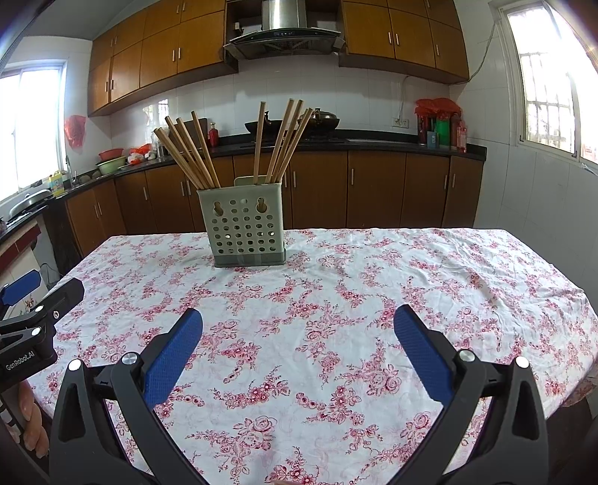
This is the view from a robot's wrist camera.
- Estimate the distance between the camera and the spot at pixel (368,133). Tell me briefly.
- Somewhere near 180cm.
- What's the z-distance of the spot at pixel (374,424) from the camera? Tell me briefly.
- About 15cm.
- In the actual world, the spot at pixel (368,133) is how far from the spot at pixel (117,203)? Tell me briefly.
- Approximately 229cm.
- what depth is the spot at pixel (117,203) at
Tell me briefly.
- Somewhere near 152cm.
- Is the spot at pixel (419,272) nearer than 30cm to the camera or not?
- no
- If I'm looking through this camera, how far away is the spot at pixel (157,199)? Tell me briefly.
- The camera is 153cm from the spot at pixel (157,199).
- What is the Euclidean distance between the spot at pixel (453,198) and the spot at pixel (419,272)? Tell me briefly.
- Estimated: 154cm.
